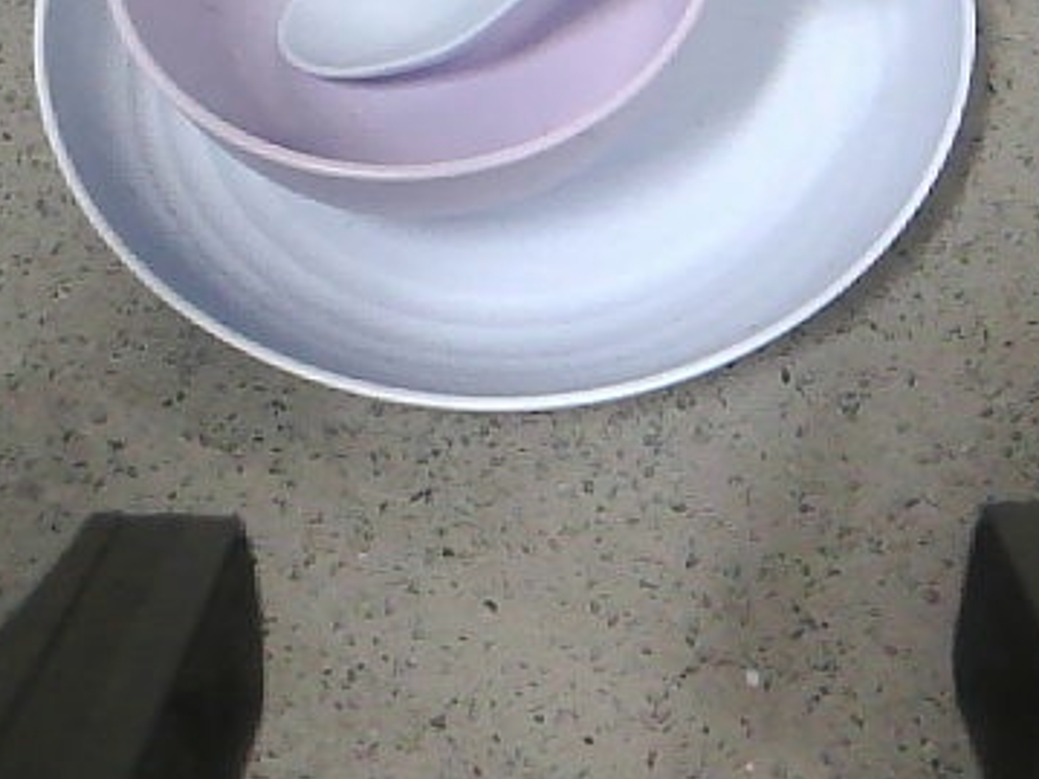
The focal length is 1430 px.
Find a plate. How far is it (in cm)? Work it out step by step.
Position in the image: (774, 160)
Endpoints: (36, 39), (973, 39)
Span in pixels = 973 − 36 = 937 px
Actual span ≈ 22.2 cm
Distance from the camera = focal length × actual span / span in pixels = 1430 × 22.2 / 937 = 33.9 cm
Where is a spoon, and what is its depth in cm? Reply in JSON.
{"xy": [395, 13], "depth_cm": 36.4}
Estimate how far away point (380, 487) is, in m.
0.32
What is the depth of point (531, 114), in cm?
35.4
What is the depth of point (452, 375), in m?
0.31
